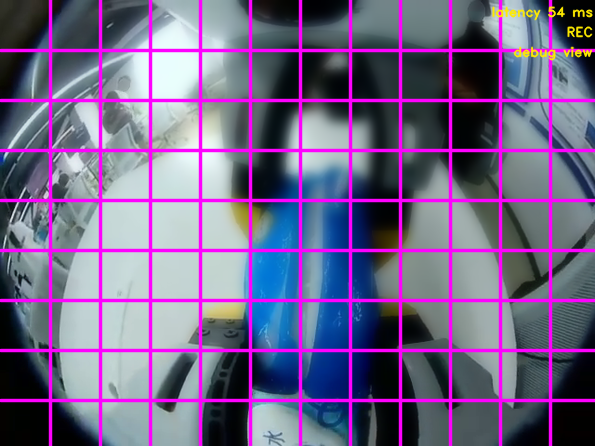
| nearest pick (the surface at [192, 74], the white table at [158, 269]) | The white table at [158, 269] |
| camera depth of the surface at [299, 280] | 8.0 cm |
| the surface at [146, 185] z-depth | 42.6 cm |
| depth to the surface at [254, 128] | 8.2 cm |
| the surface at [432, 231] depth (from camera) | 20.6 cm |
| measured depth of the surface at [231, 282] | 21.3 cm |
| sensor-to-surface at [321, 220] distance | 9.6 cm |
